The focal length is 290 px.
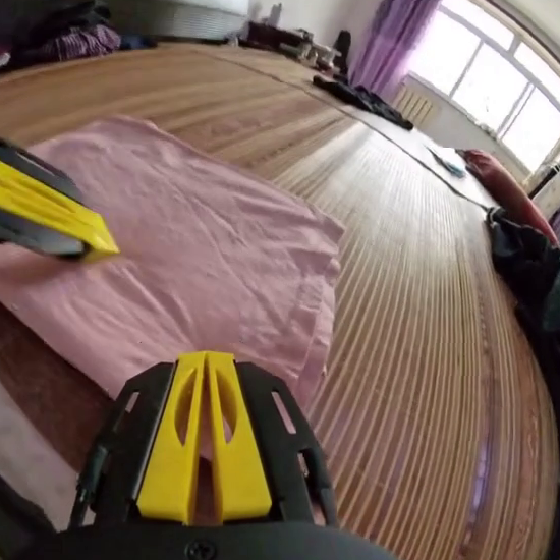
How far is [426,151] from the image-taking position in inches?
53.34

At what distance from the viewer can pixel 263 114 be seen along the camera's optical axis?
29.60 inches

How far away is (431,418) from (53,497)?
0.40 metres

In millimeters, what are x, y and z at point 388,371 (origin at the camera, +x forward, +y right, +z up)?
(334, 136, -104)

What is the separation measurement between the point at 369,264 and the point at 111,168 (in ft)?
1.33

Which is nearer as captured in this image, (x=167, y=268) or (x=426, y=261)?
(x=167, y=268)

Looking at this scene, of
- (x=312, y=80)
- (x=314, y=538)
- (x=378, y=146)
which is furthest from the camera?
(x=312, y=80)

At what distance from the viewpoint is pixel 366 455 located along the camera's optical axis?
0.25m

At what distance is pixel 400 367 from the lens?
34.7 centimetres

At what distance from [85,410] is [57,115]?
60.7 cm

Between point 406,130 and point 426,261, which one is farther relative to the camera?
point 406,130

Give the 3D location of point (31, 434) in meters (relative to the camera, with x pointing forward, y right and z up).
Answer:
(0.144, -0.190, -0.119)

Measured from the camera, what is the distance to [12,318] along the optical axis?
0.611ft

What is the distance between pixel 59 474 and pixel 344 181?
0.68m

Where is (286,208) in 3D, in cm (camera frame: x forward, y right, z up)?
(42.1, 1.2, 10.4)

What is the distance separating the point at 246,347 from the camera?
260 millimetres

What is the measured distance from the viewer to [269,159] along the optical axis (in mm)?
569

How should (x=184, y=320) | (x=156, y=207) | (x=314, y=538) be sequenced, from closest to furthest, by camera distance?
1. (x=314, y=538)
2. (x=184, y=320)
3. (x=156, y=207)

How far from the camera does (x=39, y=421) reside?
152 millimetres

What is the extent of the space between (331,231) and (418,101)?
5.15m

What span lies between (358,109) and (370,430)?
149.9cm

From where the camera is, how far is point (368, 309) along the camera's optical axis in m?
0.39

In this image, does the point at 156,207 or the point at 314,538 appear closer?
the point at 314,538
